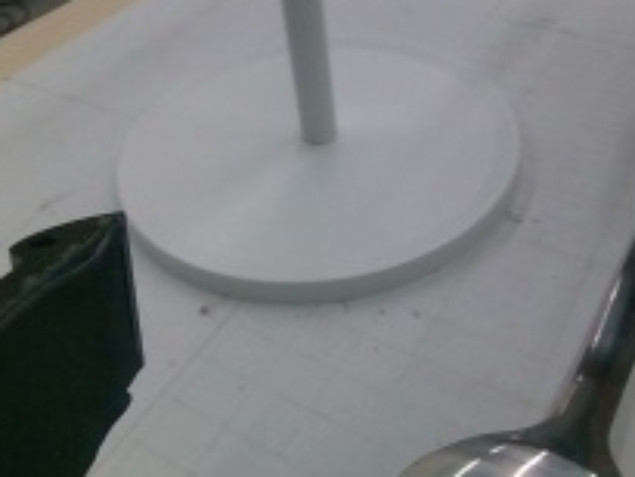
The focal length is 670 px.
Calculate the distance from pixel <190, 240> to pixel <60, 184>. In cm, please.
10.2
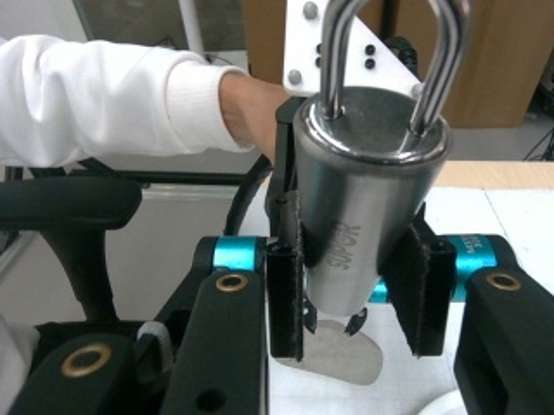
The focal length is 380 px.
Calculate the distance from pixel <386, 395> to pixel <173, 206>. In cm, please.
132.1
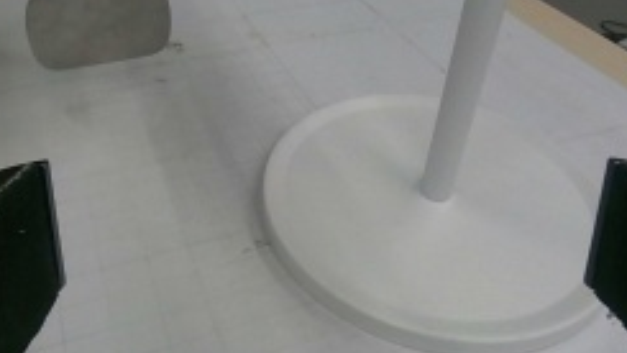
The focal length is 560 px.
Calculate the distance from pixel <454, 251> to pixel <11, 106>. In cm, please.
32.6
